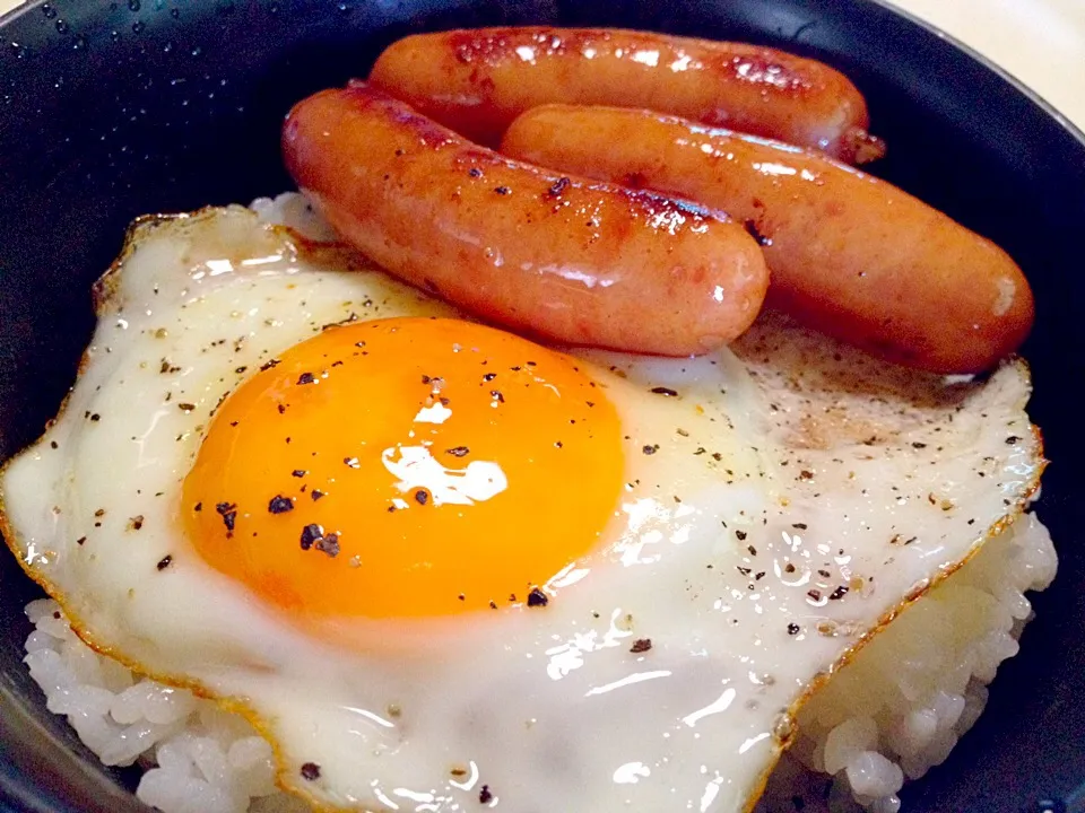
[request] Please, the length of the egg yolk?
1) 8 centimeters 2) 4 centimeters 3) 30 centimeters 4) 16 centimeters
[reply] 2)
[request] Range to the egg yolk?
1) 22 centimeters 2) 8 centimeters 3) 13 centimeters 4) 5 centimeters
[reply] 3)
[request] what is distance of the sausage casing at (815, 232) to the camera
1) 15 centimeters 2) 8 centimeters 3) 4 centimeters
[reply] 1)
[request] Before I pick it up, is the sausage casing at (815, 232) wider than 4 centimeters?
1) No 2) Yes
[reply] 1)
